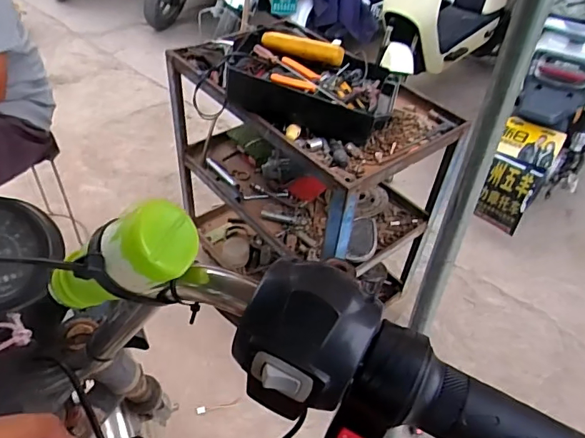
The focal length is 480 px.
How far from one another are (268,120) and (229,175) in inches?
13.92

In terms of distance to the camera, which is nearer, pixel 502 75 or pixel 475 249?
pixel 502 75

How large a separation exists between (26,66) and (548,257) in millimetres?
1584

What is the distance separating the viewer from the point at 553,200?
169.0 cm

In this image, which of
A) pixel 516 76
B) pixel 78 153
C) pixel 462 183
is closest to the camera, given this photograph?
pixel 516 76

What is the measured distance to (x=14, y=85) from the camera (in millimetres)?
1149

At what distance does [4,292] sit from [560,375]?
1467mm

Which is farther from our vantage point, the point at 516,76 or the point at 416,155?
the point at 416,155

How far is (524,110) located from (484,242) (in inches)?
17.95

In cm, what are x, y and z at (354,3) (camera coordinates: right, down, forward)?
(30.8, -106.8, 238.1)

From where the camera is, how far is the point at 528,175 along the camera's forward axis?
1.480m

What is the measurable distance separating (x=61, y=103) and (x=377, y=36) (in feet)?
4.918

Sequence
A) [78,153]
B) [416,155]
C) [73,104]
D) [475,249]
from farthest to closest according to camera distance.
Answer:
[73,104] → [78,153] → [475,249] → [416,155]

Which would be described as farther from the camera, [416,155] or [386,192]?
[386,192]

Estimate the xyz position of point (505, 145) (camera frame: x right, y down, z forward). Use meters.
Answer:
(0.681, -0.237, 1.532)

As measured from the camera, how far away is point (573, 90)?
1447mm

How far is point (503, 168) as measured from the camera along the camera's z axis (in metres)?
1.536

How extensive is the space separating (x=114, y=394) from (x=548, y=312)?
1.339m

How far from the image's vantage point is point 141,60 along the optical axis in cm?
272.4

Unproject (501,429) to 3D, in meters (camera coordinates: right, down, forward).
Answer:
(0.093, 0.094, 0.213)

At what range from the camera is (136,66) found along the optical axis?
104.82 inches

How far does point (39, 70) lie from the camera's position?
124.6 cm

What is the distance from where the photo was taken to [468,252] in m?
1.658
